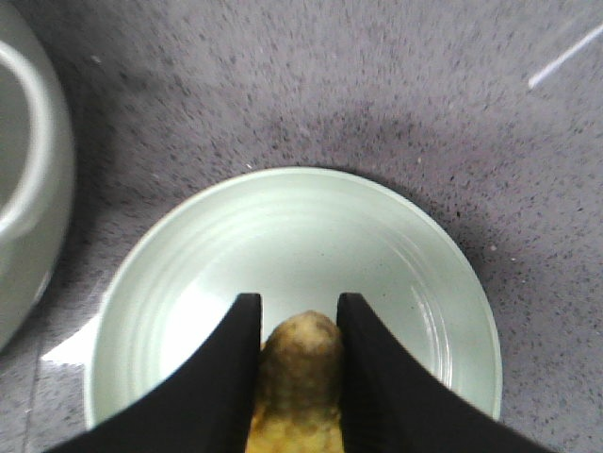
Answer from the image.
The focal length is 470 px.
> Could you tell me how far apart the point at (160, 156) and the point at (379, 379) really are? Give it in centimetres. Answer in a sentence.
distance from the point at (160, 156) to the point at (379, 379) is roughly 20.0 centimetres
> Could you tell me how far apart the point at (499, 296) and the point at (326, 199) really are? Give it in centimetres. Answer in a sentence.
distance from the point at (499, 296) to the point at (326, 199) is roughly 11.4 centimetres
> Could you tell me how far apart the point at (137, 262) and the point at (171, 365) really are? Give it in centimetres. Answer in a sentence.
distance from the point at (137, 262) to the point at (171, 365) is roughly 5.6 centimetres
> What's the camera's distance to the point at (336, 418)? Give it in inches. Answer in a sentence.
In camera coordinates, the point at (336, 418) has a depth of 4.2 inches.
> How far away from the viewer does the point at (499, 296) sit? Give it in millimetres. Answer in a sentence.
The range from the camera to the point at (499, 296) is 260 millimetres.
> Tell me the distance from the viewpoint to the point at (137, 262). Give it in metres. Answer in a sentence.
The point at (137, 262) sits 0.222 metres from the camera.
